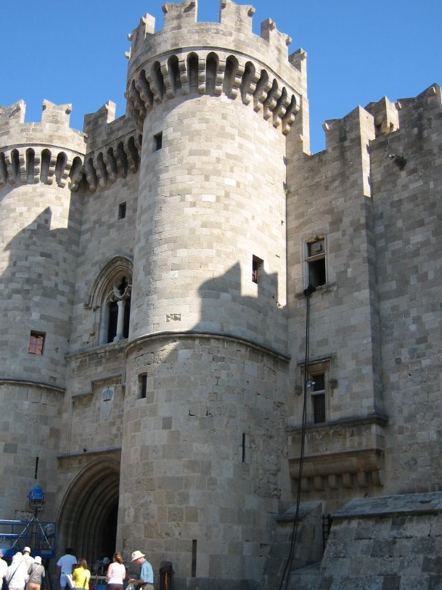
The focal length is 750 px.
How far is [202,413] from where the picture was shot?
1637 centimetres

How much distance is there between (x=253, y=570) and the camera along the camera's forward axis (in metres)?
15.9

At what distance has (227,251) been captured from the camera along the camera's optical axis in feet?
59.7

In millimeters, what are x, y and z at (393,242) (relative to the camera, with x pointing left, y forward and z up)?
(-4120, 18148, 1261)

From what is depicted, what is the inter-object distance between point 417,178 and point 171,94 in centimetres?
674

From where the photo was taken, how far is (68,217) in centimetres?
2400

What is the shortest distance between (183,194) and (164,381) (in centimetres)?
482

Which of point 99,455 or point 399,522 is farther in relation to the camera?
point 99,455

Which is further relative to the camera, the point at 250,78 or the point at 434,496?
the point at 250,78

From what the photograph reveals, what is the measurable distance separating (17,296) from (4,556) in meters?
7.53

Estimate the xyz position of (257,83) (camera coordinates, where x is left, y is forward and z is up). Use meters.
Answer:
(-0.96, 20.21, 5.61)

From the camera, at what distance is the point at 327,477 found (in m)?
17.1

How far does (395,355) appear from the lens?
17.1 m

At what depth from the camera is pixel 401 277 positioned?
17.7m

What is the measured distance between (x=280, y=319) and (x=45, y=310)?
7.61 metres

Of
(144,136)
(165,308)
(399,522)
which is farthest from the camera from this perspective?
(144,136)

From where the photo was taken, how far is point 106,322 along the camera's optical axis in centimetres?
2223

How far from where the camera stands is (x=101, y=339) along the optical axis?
2189cm

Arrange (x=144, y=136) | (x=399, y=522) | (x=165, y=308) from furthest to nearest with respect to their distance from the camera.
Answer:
(x=144, y=136), (x=165, y=308), (x=399, y=522)

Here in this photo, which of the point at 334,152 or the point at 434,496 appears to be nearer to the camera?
the point at 434,496

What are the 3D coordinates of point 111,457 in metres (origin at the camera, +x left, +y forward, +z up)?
(2.87, 19.64, -4.26)

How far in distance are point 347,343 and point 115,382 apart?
21.5 ft

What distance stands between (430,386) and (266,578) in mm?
5358
